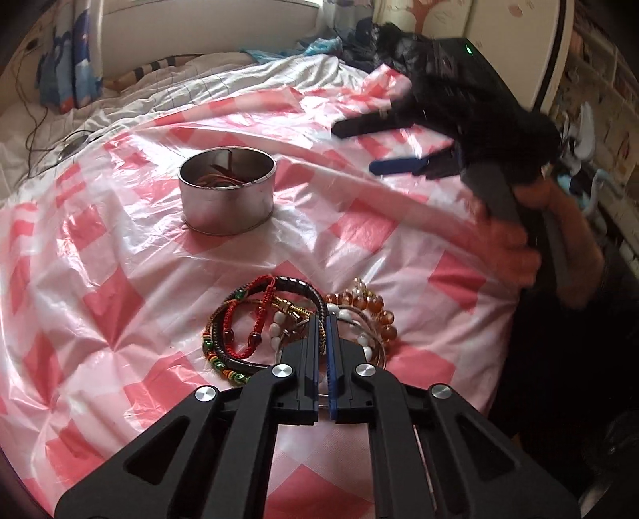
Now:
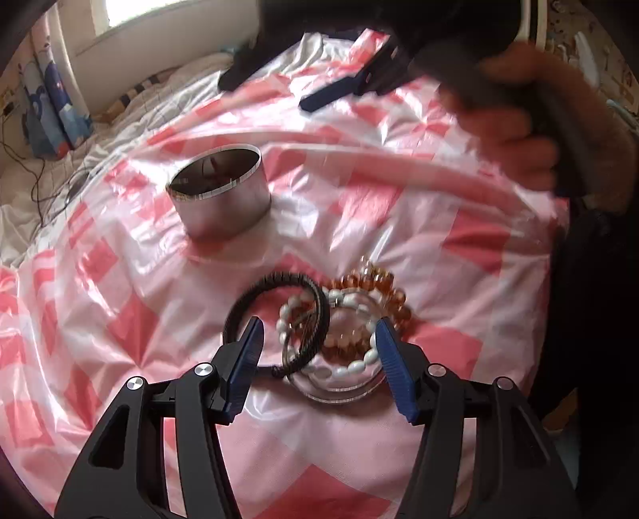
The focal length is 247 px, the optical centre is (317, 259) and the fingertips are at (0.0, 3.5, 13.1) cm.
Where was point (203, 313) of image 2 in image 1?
[192, 304]
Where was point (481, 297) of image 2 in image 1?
[456, 328]
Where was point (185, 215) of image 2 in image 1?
[188, 203]
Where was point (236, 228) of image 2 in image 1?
[237, 228]
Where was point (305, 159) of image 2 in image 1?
[311, 177]
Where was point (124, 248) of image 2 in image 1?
[115, 221]
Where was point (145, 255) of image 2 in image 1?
[137, 233]
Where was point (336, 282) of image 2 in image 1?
[331, 297]
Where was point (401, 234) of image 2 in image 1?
[392, 264]
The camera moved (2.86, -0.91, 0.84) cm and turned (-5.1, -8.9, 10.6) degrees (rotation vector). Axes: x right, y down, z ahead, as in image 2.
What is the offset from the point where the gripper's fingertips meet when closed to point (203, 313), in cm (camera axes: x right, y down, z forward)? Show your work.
Same point in image 1: (192, 304)
Lens distortion: large, but it mostly cancels out here
With the camera's turn undone = (192, 304) rotated by (5.1, 8.9, -10.6) degrees = (246, 297)
Disparity in x = 246 - 203 = 43 px
Pixels from centre = 246 - 317 = -71 px
Depth = (focal length * move right - pixels from centre * move ahead) / disparity = (247 * 2.86 - (-71) * 0.84) / 43 = (706.42 - (-59.64)) / 43 = 766.06 / 43 = 17.8 cm
Right of the camera ≈ -9.1 cm
Down from the camera ≈ 4.3 cm
Offset = (right, down, depth) - fingertips = (-9.1, 4.3, 17.8) - (0.0, 3.5, 13.1) = (-9.1, 0.8, 4.7) cm
Would closing now pinch that exact spot? no
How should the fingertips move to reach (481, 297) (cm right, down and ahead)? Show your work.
Same point in image 1: (456, 328)
Lens distortion: large, but it mostly cancels out here
With the camera's turn undone = (456, 328) rotated by (5.1, 8.9, -10.6) degrees = (518, 278)
Disparity in x = 518 - 481 = 37 px
Pixels from centre = 518 - 317 = 201 px
Depth = (focal length * move right - pixels from centre * move ahead) / disparity = (247 * 2.86 - 201 * 0.84) / 37 = (706.42 - 168.84) / 37 = 537.58 / 37 = 14.5 cm
Right of the camera ≈ 11.6 cm
Down from the camera ≈ 2.7 cm
Offset = (right, down, depth) - fingertips = (11.6, 2.7, 14.5) - (0.0, 3.5, 13.1) = (11.6, -0.8, 1.4) cm
Would closing now pinch that exact spot? no
